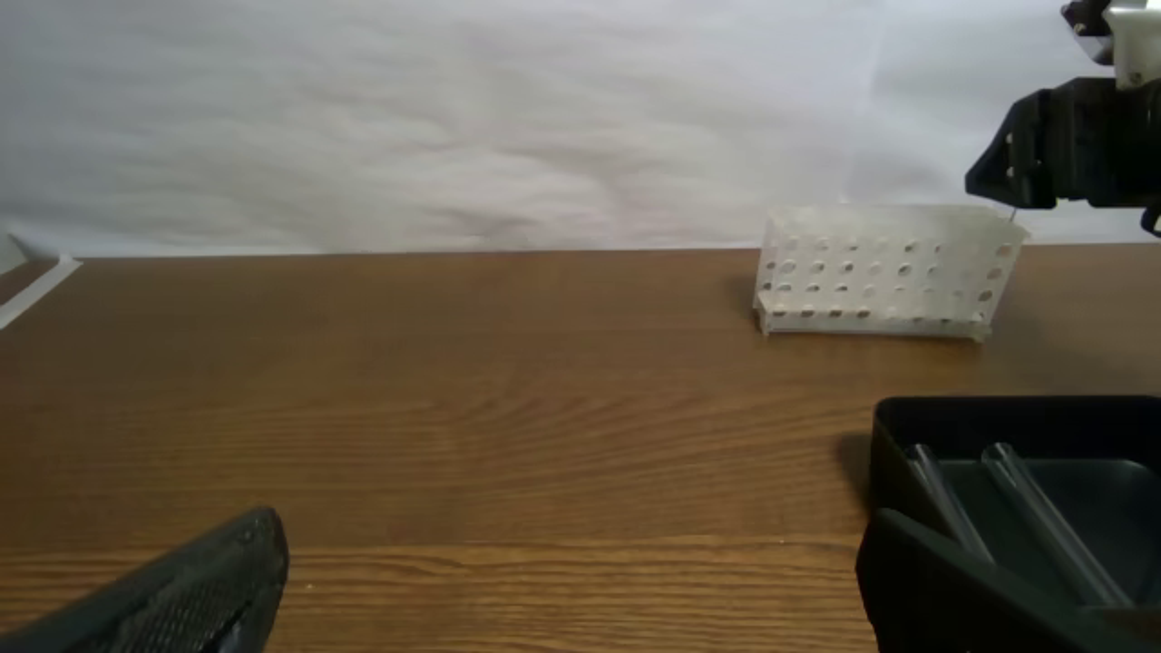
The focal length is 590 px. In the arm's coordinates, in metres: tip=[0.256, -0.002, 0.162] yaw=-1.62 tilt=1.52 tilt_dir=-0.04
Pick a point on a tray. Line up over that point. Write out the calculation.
Tray: pixel (1089, 432)
Going straight down, the gripper lands: below the picture
Gap right in the picture ~ 0.293 m
Gap up in the picture ~ 0.207 m
Picture right, in the arm's axes = (cos(yaw), sin(yaw)) = (cos(-1.62), sin(-1.62)) = (-0.049, -0.999)
Picture up, in the arm's axes = (-sin(yaw), cos(yaw)) = (0.999, -0.049)
Move = gap right * picture right + gap up * picture up = 0.293 * (-0.049, -0.999) + 0.207 * (0.999, -0.049) = (0.192, -0.303) m
Goal = tip + move = (0.256, -0.002) + (0.192, -0.303) = (0.448, -0.305) m
Length of the move = sqrt(0.192**2 + (-0.303)**2) = 0.359 m
Lined up already (within 0.02 m)? 0.359 >= 0.02, so no
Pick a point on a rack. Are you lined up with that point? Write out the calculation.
Rack: pixel (887, 272)
Going straight down, the gripper lands: below the picture
Gap right in the picture ~ 0.234 m
Gap up in the picture ~ 0.355 m
Picture right, in the arm's axes = (cos(yaw), sin(yaw)) = (cos(-1.62), sin(-1.62)) = (-0.049, -0.999)
Picture up, in the arm's axes = (-sin(yaw), cos(yaw)) = (0.999, -0.049)
Move = gap right * picture right + gap up * picture up = 0.234 * (-0.049, -0.999) + 0.355 * (0.999, -0.049) = (0.343, -0.251) m
Goal = tip + move = (0.256, -0.002) + (0.343, -0.251) = (0.599, -0.253) m
Length of the move = sqrt(0.343**2 + (-0.251)**2) = 0.425 m
Lined up (within 0.02 m)? 0.425 >= 0.02, so no
